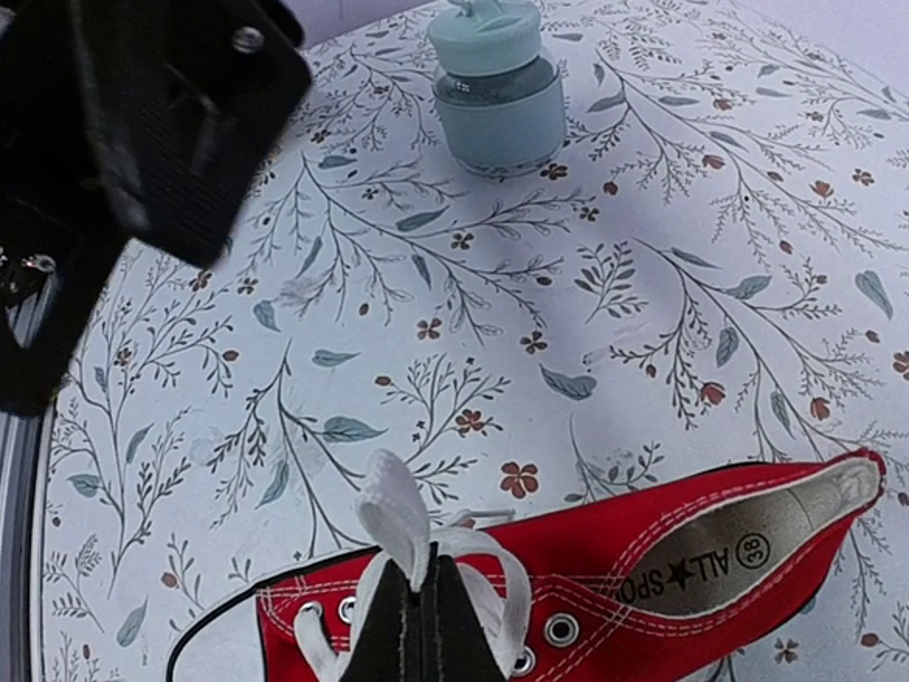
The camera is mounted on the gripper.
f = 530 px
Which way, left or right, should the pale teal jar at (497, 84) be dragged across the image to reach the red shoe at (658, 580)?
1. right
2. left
1.
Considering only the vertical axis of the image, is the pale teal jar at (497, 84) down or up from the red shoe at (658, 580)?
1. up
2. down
1.
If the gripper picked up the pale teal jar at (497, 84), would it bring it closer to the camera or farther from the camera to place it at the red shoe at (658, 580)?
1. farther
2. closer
2.
